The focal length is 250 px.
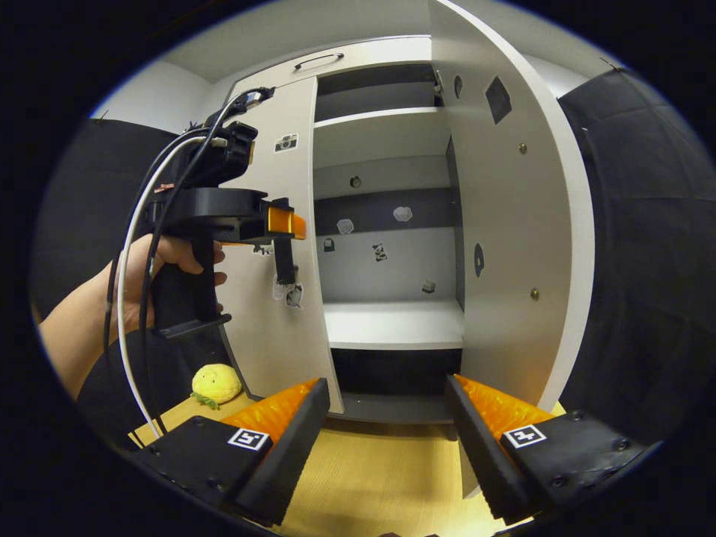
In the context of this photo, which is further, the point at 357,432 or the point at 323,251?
the point at 323,251

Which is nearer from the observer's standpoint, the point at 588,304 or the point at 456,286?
the point at 588,304

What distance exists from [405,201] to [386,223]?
8.2 centimetres

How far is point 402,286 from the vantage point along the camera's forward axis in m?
0.626

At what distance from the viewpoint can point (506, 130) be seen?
0.114 m

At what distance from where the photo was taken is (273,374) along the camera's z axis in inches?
16.75

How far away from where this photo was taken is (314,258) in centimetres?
36.5

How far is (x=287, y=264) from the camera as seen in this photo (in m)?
0.335

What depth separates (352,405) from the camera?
45.4cm

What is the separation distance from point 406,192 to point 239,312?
0.507 meters

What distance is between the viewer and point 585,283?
0.070 metres

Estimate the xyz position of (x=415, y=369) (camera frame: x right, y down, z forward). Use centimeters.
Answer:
(14.7, 30.8, 57.2)

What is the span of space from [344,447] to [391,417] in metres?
0.164

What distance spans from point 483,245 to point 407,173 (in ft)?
1.454

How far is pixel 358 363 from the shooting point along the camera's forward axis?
25.27 inches

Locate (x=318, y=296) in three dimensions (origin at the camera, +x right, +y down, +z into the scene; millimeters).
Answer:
(-63, 50, 374)

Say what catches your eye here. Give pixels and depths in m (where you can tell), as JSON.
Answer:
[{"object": "wooden floor", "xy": [384, 476]}, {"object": "cable", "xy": [121, 302]}, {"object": "yellow plush toy", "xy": [216, 382], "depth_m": 0.570}]

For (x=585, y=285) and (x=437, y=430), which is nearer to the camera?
(x=585, y=285)
